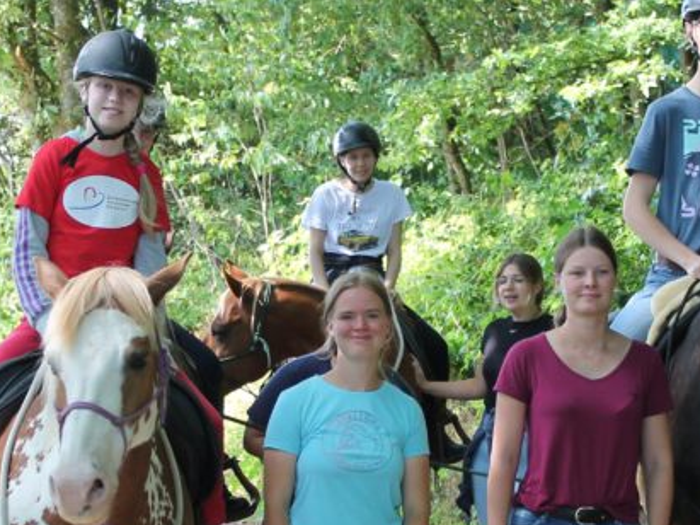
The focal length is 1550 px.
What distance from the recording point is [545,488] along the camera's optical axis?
5085 mm

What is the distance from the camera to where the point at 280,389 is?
19.8ft

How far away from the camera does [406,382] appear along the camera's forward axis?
278 inches

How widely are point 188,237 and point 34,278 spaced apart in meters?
17.0

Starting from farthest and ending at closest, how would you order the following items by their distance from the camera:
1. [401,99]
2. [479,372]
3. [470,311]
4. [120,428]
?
1. [401,99]
2. [470,311]
3. [479,372]
4. [120,428]

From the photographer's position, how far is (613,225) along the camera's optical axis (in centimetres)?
1218

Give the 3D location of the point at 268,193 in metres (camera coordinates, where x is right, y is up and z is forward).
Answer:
(-1.20, 1.01, 23.03)

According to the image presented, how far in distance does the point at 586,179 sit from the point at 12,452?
9564 millimetres

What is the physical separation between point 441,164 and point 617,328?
16.5 metres

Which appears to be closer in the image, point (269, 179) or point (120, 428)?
point (120, 428)

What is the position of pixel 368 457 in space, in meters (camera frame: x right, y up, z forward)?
(0.06, -0.63, 4.97)

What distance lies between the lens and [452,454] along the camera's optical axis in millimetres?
8338

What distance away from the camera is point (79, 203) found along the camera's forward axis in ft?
19.7

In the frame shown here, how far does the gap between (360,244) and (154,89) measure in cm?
280

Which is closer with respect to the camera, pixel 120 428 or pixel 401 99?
pixel 120 428

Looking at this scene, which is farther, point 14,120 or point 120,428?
point 14,120

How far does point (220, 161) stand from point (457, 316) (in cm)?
853

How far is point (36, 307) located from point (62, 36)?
1401 centimetres

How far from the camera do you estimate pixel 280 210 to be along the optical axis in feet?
77.8

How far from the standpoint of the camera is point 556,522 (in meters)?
5.09

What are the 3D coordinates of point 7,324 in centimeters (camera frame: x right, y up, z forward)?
(-484, -88, 2195)

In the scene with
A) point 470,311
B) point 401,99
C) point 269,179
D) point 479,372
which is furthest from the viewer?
point 269,179

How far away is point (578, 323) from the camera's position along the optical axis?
5.21 metres
